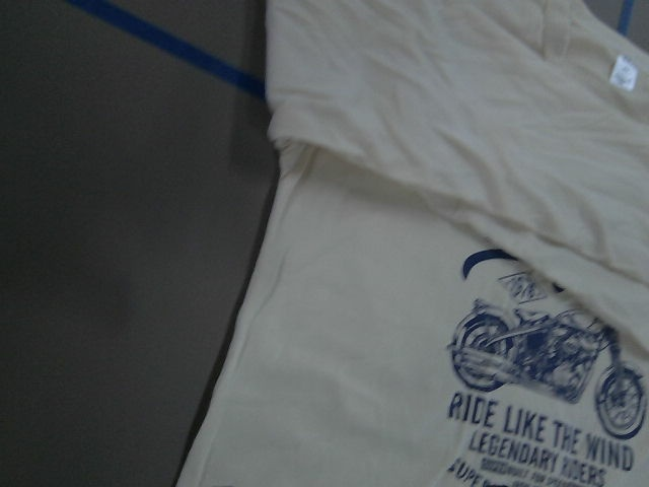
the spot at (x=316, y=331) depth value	25.0 centimetres
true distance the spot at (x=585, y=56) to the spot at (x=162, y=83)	25.9 centimetres
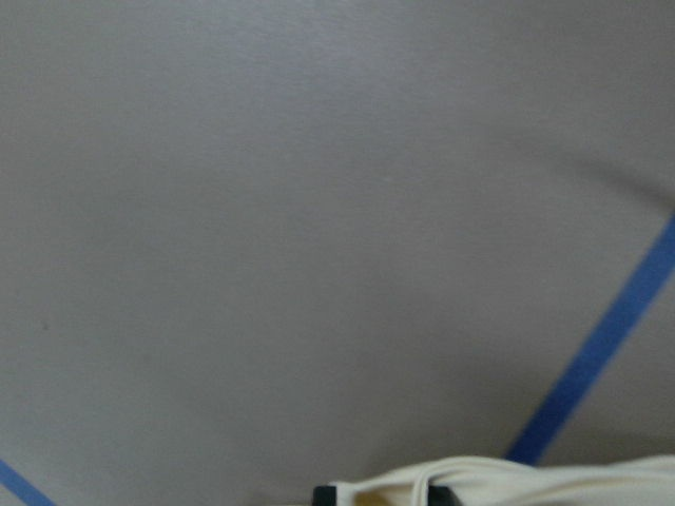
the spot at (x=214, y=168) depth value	19.5 centimetres
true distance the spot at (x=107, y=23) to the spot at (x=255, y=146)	8.5 centimetres
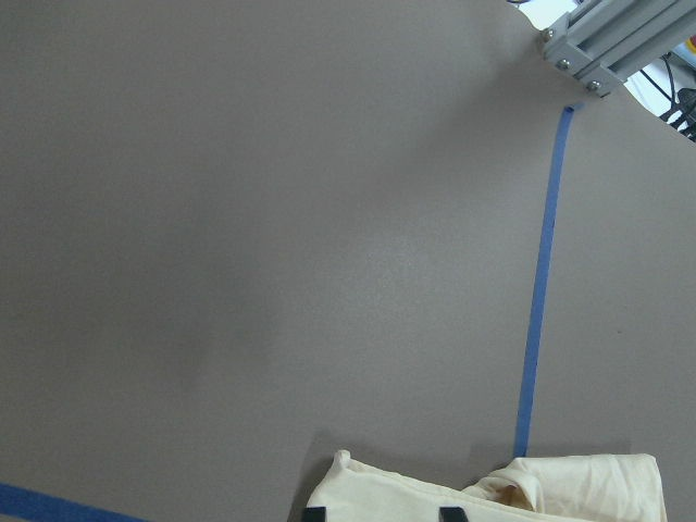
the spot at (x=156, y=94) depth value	26.0 centimetres
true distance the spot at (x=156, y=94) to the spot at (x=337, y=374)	17.1 centimetres
